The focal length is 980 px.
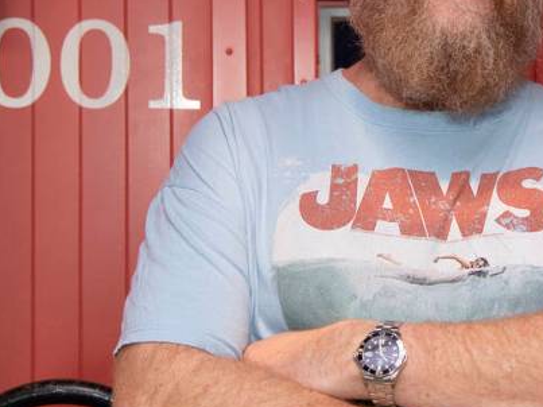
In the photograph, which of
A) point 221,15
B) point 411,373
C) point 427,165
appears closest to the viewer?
point 411,373

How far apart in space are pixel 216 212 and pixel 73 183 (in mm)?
875

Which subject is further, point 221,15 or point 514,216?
point 221,15

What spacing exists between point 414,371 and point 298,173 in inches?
14.8

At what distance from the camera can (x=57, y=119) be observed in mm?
2198

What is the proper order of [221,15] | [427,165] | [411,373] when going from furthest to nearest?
[221,15] → [427,165] → [411,373]

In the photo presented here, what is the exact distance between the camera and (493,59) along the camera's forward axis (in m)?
1.47

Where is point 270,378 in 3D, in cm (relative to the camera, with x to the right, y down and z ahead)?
(0, 22, 126)

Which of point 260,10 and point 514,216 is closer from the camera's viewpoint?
point 514,216

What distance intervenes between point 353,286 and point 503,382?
0.27 metres

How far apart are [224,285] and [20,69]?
3.43ft

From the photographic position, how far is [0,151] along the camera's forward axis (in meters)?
2.20

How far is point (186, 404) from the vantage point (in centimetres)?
124

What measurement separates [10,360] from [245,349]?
3.35ft

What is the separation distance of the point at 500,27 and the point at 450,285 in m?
0.43

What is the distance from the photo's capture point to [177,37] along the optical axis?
217cm

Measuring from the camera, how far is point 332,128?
4.88 ft

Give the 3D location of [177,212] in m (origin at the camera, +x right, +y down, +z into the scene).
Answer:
(-0.13, 0.01, 1.40)

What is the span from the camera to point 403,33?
149 cm

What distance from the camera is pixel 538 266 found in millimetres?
1360

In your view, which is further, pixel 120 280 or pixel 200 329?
pixel 120 280

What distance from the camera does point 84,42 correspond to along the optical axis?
86.2 inches

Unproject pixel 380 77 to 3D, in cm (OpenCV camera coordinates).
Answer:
(17, -20, 154)
